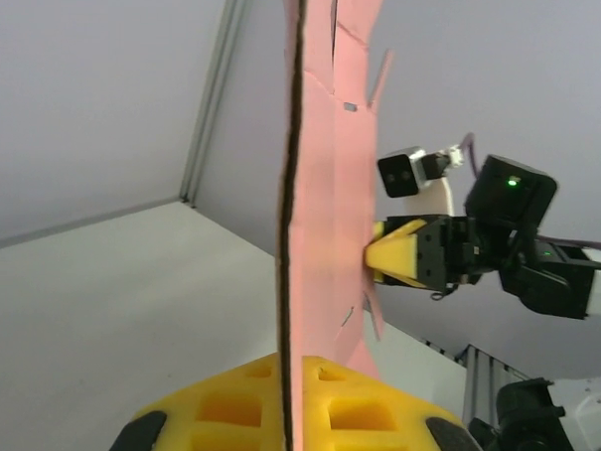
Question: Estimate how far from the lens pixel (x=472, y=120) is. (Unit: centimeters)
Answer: 65.6

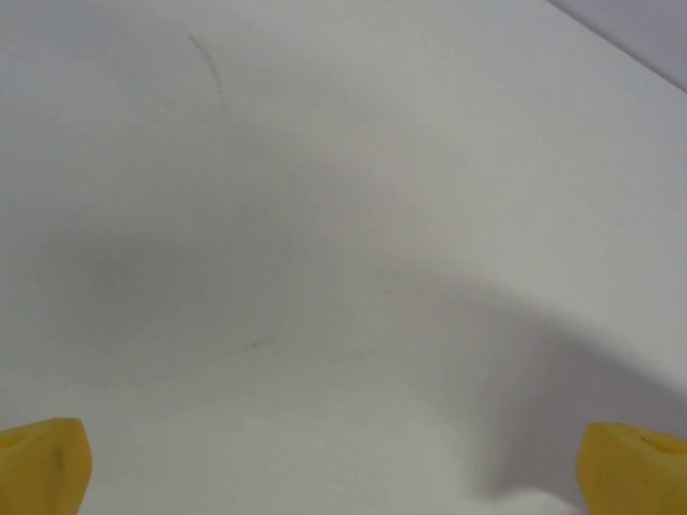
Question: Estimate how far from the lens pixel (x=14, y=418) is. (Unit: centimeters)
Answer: 14.5

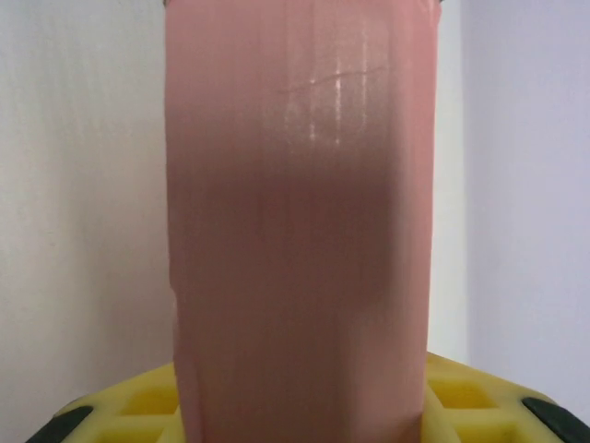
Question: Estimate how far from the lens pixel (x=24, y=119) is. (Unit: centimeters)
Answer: 10.2

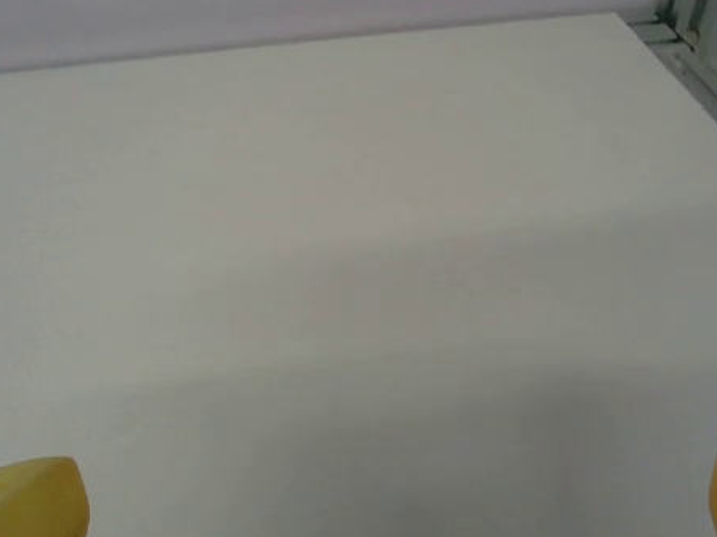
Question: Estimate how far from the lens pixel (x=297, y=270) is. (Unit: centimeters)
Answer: 26.4

